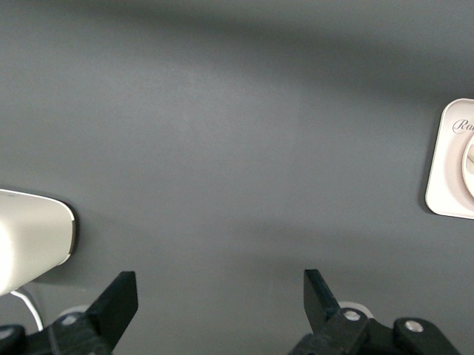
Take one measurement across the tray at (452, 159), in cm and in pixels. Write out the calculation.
Real size ≈ 21.3 cm
Edges: (449, 103), (449, 215)
Apparent size = 215 - 103 = 112 px
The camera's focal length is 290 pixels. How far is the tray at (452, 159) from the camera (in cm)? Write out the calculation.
Distance = focal length · real size / apparent size = 290 · 21.3 / 112 = 55.2 cm
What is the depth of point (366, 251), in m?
0.567
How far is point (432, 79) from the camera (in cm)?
53.2
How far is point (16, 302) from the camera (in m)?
0.593
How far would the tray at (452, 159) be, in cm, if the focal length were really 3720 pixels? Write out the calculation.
Distance = focal length · real size / apparent size = 3720 · 21.3 / 112 = 707.5 cm
